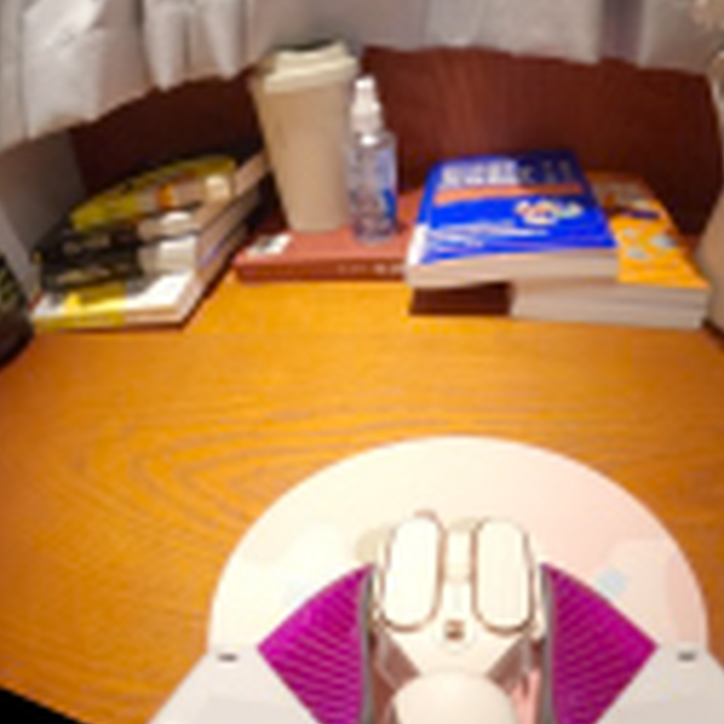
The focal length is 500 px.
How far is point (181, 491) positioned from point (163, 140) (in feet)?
1.457

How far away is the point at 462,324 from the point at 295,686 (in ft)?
0.976

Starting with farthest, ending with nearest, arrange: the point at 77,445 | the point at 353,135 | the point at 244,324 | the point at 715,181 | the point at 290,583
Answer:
the point at 715,181, the point at 244,324, the point at 353,135, the point at 77,445, the point at 290,583

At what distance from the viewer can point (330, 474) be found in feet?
0.885

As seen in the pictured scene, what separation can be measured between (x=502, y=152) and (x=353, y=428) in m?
0.340

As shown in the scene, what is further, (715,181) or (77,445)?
(715,181)

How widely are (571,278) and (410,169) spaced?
0.253m

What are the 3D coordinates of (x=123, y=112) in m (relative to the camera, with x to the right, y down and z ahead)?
(-0.307, -0.303, 0.509)

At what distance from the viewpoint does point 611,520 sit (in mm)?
218

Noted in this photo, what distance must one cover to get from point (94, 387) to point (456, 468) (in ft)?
0.951

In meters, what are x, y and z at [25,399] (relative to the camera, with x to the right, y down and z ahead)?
(-0.304, 0.029, 0.369)

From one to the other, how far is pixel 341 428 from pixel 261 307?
15.5cm

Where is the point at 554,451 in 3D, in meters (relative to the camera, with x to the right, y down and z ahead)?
(0.105, 0.049, 0.261)

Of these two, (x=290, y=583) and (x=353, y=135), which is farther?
(x=353, y=135)

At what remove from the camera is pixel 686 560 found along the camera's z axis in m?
0.193

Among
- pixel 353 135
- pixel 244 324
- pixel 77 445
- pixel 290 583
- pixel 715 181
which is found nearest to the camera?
pixel 290 583

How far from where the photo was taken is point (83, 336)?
426 millimetres

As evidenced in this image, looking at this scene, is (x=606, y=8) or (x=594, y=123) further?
(x=594, y=123)

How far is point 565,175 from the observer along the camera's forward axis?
40.4 cm

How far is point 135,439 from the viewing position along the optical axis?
1.032 ft

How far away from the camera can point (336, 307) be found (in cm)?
39.2

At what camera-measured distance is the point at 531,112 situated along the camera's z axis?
435 mm

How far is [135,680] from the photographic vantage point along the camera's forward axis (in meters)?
0.189
